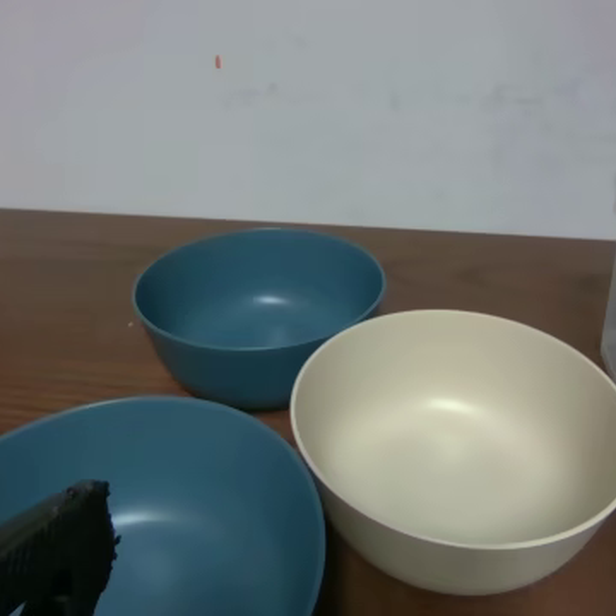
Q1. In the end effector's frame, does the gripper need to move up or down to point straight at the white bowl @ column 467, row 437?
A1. down

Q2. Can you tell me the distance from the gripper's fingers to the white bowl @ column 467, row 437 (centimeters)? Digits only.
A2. 25.6

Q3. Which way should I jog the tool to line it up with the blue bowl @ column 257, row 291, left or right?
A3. left

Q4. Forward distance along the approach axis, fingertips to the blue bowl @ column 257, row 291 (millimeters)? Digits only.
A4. 344

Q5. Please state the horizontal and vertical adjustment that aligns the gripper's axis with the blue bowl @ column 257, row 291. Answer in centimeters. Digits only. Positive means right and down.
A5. (-9.0, 11.5)

